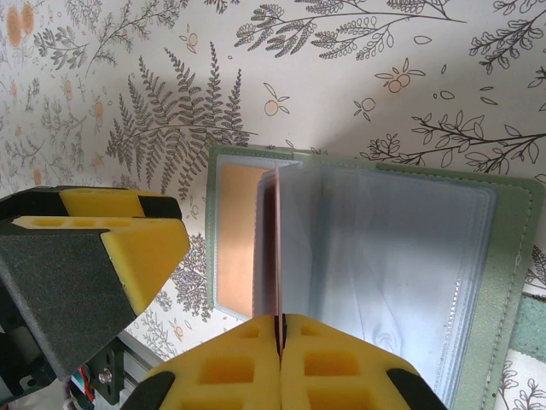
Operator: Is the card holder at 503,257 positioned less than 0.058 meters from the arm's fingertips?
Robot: no
